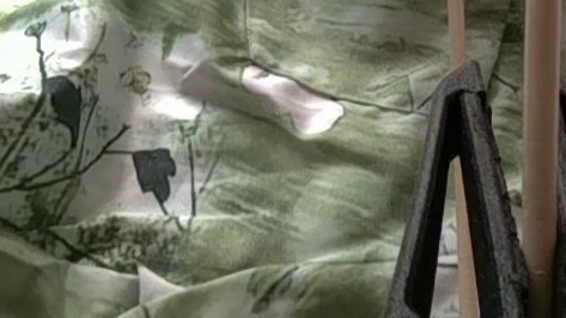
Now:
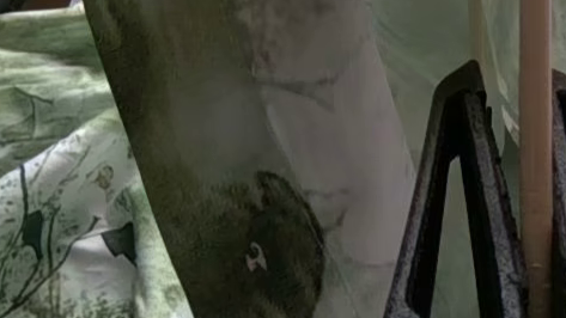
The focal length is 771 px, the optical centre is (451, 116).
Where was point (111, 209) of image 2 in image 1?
out of view
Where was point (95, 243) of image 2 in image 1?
out of view
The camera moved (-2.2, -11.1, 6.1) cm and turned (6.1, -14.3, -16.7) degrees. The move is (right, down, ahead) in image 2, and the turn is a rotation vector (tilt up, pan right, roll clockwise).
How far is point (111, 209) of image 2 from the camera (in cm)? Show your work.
In image 1: out of view, so can't triangulate
Depth by eye ≈ 33.5 cm
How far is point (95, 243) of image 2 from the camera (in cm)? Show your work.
In image 1: out of view, so can't triangulate
Depth by eye ≈ 32.3 cm
